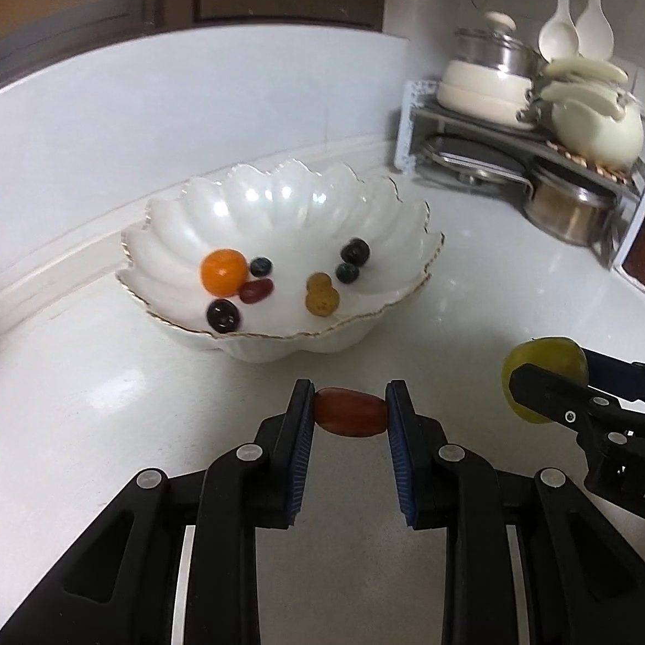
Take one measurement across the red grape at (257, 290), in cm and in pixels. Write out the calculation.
Actual size ≈ 3.1 cm
Opposite edges: (239, 295), (273, 286)
Size in pixels = √((273 − 239)² + (295 − 286)²) = 35 px
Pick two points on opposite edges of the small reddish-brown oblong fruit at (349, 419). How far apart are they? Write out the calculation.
Actual size ≈ 1.8 cm
Opposite edges: (347, 437), (353, 389)
Size in pixels = √((353 − 347)² + (437 − 389)²) = 48 px
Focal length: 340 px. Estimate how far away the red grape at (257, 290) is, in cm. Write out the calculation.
Depth = focal length × actual size / size in pixels = 340 × 3.1 / 35 = 30.1 cm
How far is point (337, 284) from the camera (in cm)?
31.6
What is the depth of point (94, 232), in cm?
29.5
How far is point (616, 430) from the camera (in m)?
0.08
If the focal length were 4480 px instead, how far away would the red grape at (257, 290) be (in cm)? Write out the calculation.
Depth = focal length × actual size / size in pixels = 4480 × 3.1 / 35 = 396.8 cm
